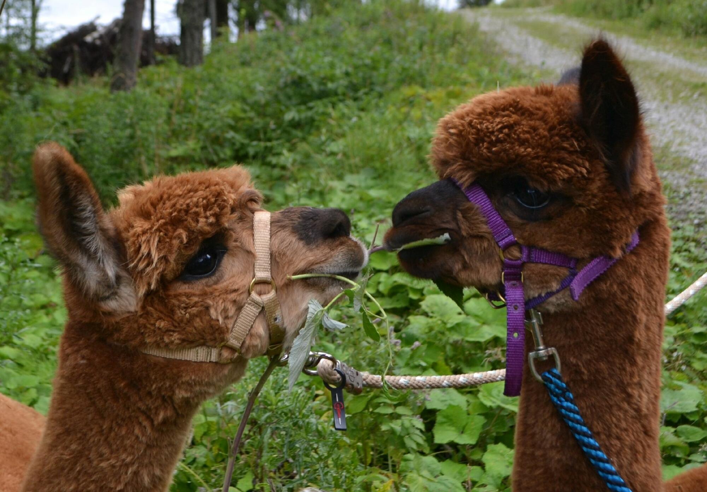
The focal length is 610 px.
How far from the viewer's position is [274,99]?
313 inches

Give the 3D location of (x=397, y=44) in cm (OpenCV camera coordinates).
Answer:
(73, -334, 1015)

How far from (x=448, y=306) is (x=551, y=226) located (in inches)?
72.8

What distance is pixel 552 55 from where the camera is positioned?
9.55m

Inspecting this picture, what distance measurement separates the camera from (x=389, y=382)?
258cm

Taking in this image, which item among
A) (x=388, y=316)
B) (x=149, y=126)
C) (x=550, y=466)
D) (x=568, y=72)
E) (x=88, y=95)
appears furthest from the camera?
(x=88, y=95)

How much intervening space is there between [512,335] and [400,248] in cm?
49

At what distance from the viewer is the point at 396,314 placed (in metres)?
4.13

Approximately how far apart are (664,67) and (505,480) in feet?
17.5

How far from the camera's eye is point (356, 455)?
2.77m

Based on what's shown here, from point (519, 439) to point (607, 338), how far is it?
1.47 ft

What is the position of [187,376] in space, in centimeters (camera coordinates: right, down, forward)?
(-53, 42, 195)

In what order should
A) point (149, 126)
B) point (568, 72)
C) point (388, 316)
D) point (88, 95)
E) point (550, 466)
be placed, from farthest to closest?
point (88, 95) > point (149, 126) > point (388, 316) > point (568, 72) > point (550, 466)

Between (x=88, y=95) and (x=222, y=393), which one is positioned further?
(x=88, y=95)

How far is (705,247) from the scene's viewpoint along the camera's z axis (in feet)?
13.4

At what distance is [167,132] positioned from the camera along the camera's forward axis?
762cm

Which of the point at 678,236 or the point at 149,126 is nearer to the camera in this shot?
the point at 678,236

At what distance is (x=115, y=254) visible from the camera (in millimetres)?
1971

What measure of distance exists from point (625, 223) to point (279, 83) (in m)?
6.79

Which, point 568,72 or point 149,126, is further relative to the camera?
point 149,126

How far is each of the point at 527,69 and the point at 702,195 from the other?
458cm

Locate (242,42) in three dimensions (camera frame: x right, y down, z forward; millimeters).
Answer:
(-2692, -4926, 14789)

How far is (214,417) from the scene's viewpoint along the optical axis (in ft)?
10.5
